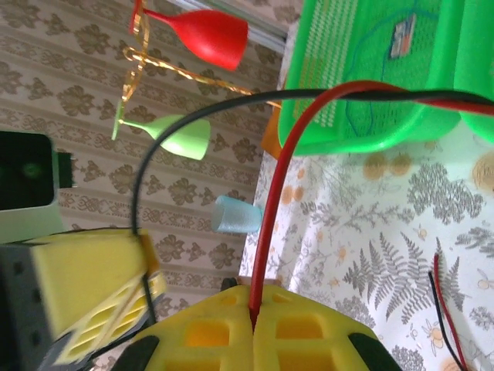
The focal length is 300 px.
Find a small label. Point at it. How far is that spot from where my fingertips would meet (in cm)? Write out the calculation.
Where the fingertips would meet: pixel (253, 300), depth ≈ 9.3 cm
Small label: pixel (404, 30), depth ≈ 40.7 cm
Forward = object depth − fingertip depth = 40.7 − 9.3 = 31.4 cm
Right of the fingertips ≈ 21.0 cm
Down from the fingertips ≈ -24.7 cm
Distance = √(forward² + right² + down²) = √(31.4² + 21.0² + (-24.7)²) = 45.1 cm
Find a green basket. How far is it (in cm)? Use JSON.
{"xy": [347, 36], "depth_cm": 49.6}
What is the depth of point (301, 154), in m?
0.407
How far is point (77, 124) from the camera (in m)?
0.644
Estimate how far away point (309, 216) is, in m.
0.518
